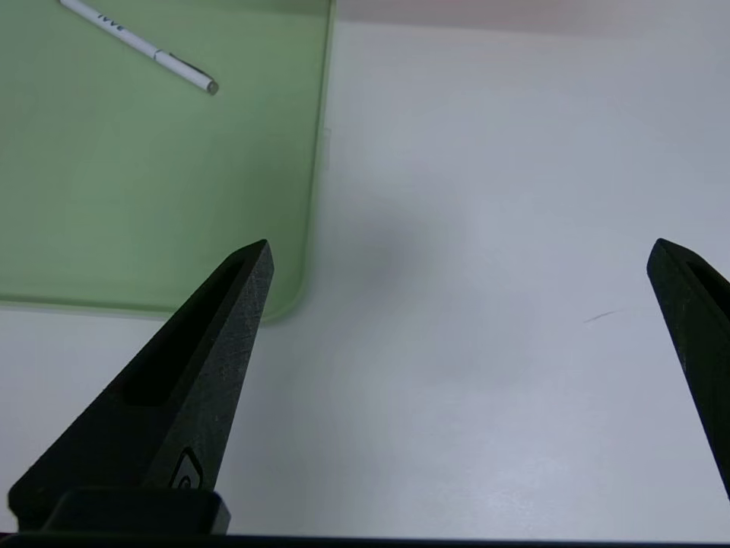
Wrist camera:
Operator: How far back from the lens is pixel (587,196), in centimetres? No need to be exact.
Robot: 33 centimetres
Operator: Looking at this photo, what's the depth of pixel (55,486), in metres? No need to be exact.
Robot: 0.06 metres
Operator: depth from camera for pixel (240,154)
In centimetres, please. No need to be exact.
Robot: 36 centimetres
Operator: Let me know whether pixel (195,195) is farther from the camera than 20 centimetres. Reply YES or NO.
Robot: YES
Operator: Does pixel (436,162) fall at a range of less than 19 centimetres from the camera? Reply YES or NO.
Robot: NO
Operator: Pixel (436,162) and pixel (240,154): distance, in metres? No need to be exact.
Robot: 0.14 metres
